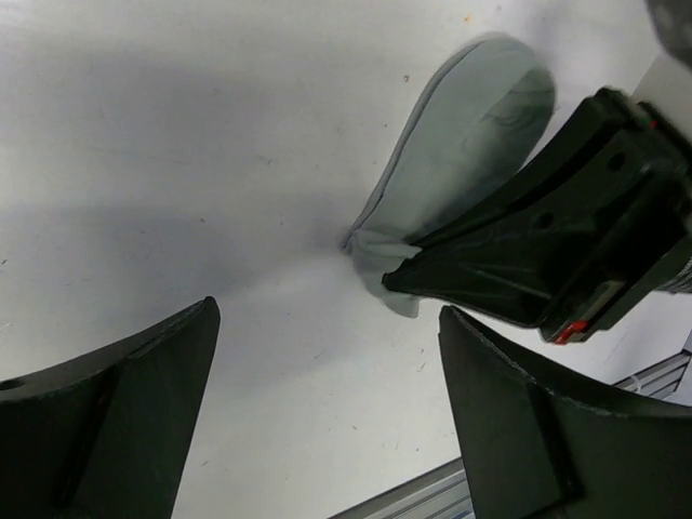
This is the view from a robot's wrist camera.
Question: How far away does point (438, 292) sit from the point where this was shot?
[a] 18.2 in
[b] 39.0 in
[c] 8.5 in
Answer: c

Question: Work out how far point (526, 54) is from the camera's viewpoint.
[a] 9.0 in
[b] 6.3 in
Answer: a

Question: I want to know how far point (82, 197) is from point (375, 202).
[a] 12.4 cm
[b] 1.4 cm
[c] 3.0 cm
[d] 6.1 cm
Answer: a

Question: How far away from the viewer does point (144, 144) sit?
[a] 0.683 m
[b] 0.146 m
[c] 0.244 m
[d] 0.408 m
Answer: b

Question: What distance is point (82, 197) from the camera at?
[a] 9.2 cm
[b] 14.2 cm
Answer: b

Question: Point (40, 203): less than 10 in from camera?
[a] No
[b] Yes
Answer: b

